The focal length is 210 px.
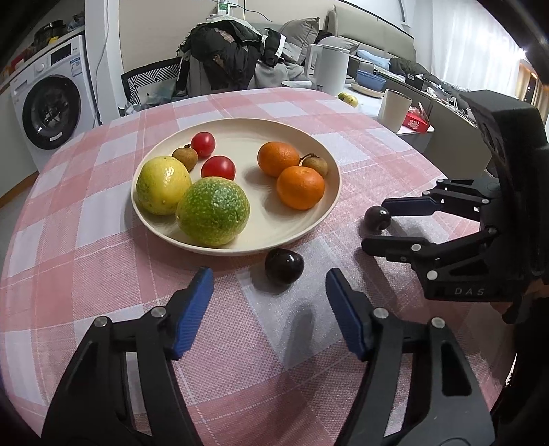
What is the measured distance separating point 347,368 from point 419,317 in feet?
0.263

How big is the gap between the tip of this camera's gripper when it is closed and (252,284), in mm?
37

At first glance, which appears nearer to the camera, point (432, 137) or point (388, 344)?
point (388, 344)

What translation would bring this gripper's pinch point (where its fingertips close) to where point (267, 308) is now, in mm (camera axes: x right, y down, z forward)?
(-1, 35, 16)

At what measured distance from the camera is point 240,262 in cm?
17.1

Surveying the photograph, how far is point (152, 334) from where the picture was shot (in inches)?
2.32

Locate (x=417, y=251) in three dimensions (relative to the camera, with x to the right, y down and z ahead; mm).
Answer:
(115, 28, 132)

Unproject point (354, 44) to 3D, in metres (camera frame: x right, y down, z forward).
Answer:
(0.746, -1.482, 1.267)

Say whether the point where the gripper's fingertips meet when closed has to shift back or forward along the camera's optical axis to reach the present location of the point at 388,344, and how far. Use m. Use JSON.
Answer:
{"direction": "back", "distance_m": 0.075}

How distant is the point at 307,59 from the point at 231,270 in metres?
0.985

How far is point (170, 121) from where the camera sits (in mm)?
350

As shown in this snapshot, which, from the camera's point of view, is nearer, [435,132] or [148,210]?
[148,210]

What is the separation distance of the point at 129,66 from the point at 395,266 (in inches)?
83.04

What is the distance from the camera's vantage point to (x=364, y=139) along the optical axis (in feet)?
1.125

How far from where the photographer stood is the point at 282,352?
0.410 feet

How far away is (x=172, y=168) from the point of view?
0.550 feet

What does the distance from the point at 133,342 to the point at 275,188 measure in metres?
0.195

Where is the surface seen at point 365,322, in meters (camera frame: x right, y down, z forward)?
(0.039, 0.043, 0.070)

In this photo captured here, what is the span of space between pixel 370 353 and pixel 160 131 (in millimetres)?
404

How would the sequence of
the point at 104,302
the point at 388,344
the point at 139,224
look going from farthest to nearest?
the point at 139,224
the point at 104,302
the point at 388,344

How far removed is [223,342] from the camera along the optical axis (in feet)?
0.416

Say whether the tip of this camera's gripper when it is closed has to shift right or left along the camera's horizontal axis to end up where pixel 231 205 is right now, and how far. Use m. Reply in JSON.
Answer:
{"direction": "left", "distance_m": 0.027}

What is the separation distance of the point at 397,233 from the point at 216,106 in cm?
40.9

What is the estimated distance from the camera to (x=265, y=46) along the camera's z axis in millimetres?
1073

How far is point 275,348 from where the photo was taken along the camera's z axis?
12.6cm

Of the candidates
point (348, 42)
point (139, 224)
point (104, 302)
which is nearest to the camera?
point (104, 302)

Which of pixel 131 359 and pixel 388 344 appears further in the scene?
pixel 131 359
